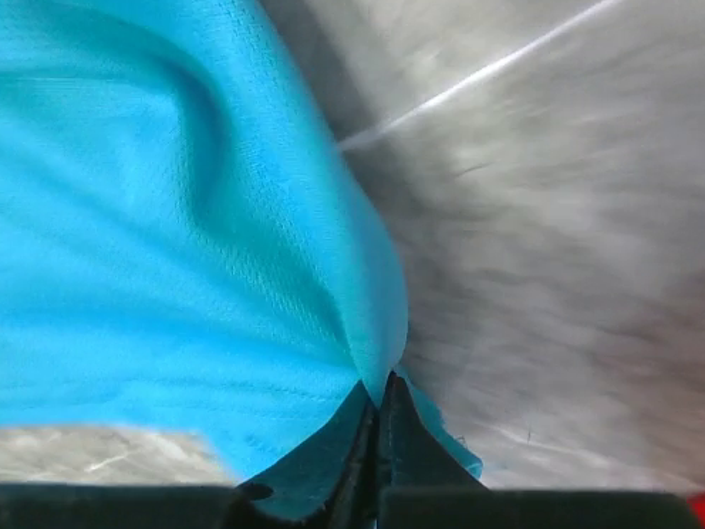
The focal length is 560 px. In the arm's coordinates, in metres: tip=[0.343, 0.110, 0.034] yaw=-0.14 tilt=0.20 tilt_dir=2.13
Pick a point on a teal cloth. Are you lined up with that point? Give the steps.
Teal cloth: pixel (165, 253)
Going straight down, the gripper lands at: (393, 336)
Gap right in the image ~ -0.060 m
Gap up in the image ~ 0.029 m
Image right, in the arm's axes = (cos(yaw), sin(yaw)) = (cos(-0.14), sin(-0.14)) = (0.990, -0.140)
Image up, in the arm's axes = (-sin(yaw), cos(yaw)) = (0.140, 0.990)
Move = gap right * image right + gap up * image up = -0.060 * (0.990, -0.140) + 0.029 * (0.140, 0.990) = (-0.055, 0.037) m
New position = tip + move = (0.343, 0.110) + (-0.055, 0.037) = (0.288, 0.147) m
Length of the move = sqrt((-0.055)**2 + 0.037**2) = 0.066 m
Lined up (within 0.02 m)? 0.066 >= 0.02, so no
